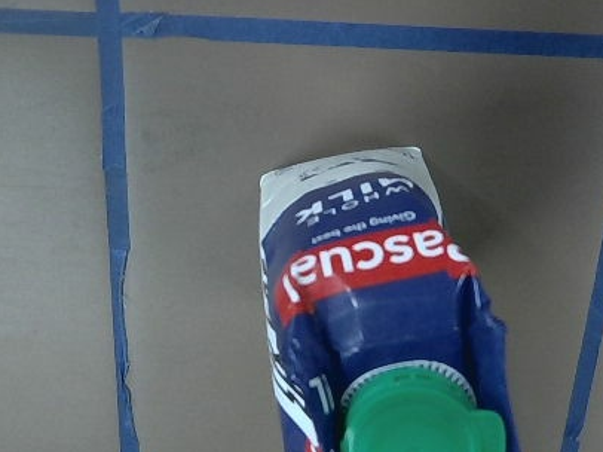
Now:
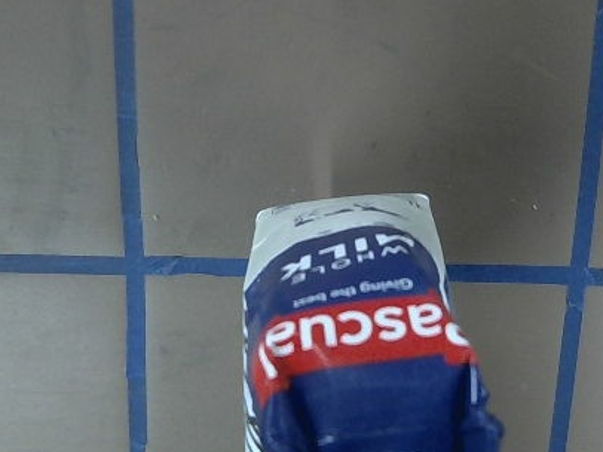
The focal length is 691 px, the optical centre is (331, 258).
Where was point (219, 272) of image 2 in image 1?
[212, 35]
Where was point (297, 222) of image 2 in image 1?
moved
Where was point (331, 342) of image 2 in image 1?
moved
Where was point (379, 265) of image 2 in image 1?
moved
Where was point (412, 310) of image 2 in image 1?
moved
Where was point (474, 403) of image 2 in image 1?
moved
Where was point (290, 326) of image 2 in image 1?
moved
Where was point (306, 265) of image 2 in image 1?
moved
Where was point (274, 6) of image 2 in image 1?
out of view
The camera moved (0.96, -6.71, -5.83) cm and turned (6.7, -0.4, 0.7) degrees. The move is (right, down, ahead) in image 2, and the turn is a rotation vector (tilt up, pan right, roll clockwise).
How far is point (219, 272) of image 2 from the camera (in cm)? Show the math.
Same point in image 1: (212, 35)
Lens distortion: small
Without the rotation = (212, 35) rotated by (-6.7, 0.4, -0.7) degrees = (218, 123)
Disparity in y = 123 − 272 = -149 px
Pixels from centre = 123 − 258 = -135 px
Depth = (focal length × move down − pixels from centre × move ahead) / disparity = (691 × (-6.71) − (-135) × (-5.83)) / (-149) = (-4636.61 − 787.05) / (-149) = -5423.66 / (-149) = 36.4 cm
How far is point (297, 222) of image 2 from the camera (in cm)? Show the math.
Same point in image 1: it moved, so can't triangulate
Depth ≈ 21.4 cm
